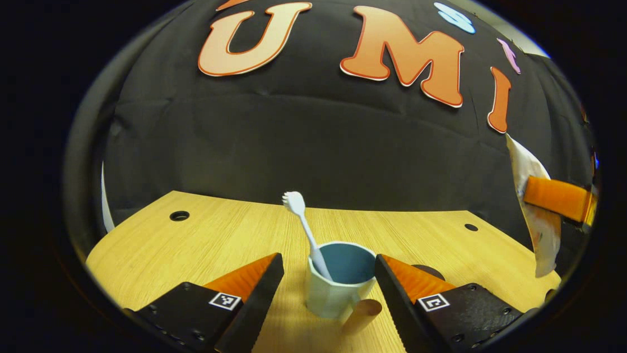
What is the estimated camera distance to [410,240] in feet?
1.22

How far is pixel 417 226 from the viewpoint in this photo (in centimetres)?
44.0

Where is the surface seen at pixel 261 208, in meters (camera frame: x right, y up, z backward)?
(-0.149, -0.102, -0.486)

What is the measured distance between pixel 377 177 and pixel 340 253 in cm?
32.5

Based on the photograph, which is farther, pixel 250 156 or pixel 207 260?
pixel 250 156

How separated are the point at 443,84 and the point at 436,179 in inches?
13.48

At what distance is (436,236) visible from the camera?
0.38 m

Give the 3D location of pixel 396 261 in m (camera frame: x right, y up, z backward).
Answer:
(0.066, -0.078, -0.118)

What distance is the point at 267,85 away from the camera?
37.8 centimetres

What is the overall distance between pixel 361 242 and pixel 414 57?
1.879 ft

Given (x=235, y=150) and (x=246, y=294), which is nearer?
(x=246, y=294)

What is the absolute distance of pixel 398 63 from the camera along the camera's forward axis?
0.34m

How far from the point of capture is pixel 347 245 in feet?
0.68

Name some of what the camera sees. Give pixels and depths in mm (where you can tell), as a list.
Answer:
- pale cup [338, 282]
- wooden desk [195, 251]: 268 mm
- toothbrush [306, 232]
- dark coaster [428, 270]

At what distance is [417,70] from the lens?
1.133 ft

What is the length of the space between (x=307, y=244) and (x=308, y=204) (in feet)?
0.56

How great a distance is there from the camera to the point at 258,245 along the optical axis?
0.33 meters

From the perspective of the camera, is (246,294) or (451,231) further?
(451,231)
